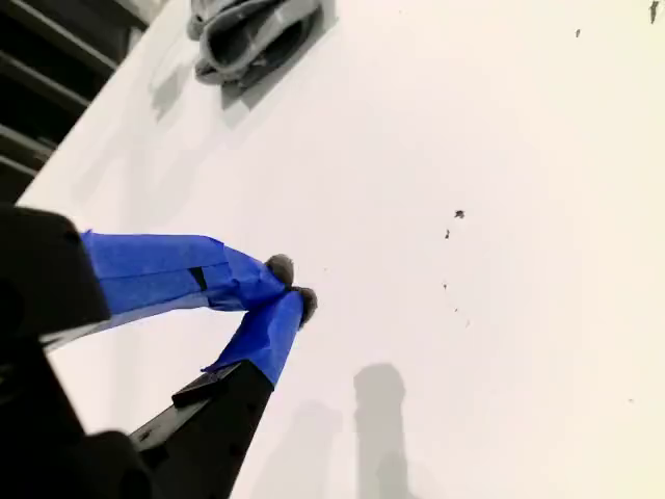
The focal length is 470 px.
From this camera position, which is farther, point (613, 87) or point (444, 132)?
point (444, 132)

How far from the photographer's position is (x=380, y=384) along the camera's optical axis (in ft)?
0.56

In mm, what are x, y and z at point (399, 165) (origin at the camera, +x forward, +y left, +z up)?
(207, -28, 37)

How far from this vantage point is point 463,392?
0.486ft

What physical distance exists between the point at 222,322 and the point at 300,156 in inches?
4.01

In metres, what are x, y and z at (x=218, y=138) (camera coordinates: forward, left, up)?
(0.361, 0.090, 0.084)

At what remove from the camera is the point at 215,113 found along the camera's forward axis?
0.39 metres

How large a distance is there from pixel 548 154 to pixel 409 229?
2.23 inches

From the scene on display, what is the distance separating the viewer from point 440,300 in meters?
0.17

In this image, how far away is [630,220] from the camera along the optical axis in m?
0.14

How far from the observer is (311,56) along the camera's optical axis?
303 mm

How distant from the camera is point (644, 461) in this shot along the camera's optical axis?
0.11 meters

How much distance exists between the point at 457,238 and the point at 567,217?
0.124 ft

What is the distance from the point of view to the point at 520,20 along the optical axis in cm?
18.8

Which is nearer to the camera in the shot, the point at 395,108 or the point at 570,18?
the point at 570,18

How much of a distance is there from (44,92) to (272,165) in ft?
5.93

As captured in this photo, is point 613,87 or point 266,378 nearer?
point 266,378

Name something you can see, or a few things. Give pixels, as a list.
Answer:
- towel (250, 31)
